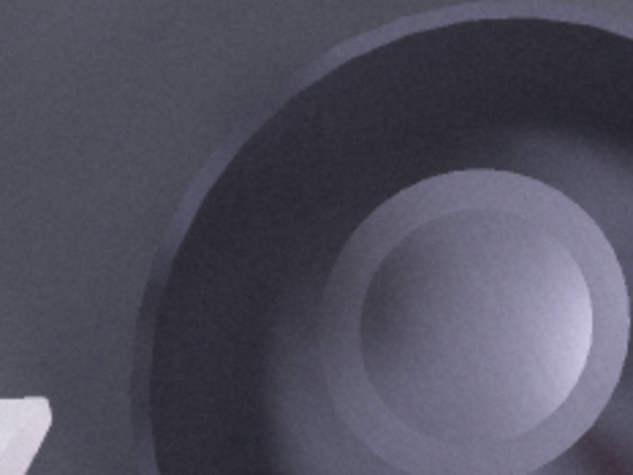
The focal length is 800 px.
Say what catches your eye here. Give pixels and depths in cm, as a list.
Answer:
- bowl [482, 340]: 17.7 cm

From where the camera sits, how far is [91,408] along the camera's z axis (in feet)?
0.60

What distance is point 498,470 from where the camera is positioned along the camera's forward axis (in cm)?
18.0

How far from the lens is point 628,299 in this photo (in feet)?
0.58

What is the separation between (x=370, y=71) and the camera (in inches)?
5.57

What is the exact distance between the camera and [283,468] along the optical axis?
0.551 feet
